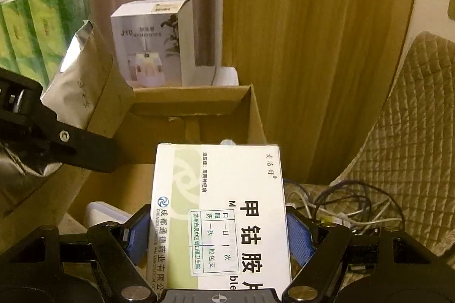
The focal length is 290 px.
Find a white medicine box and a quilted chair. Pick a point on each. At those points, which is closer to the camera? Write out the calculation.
White medicine box: at (223, 203), depth ≈ 12.9 cm
Quilted chair: at (448, 146), depth ≈ 42.3 cm
Comparison: 12.9 < 42.3
Answer: white medicine box
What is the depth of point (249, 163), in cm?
14.1
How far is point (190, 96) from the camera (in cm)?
35.0
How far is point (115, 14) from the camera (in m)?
0.47
